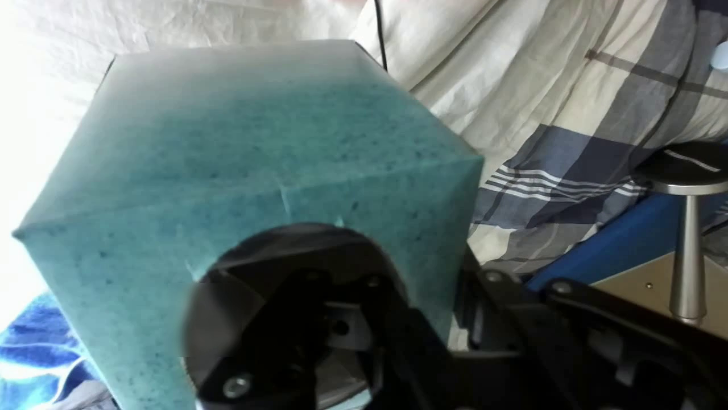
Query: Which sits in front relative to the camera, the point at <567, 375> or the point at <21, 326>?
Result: point at <567, 375>
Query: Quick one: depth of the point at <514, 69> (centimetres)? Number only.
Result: 35.8
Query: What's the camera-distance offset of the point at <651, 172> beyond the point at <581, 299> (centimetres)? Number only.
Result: 42.4
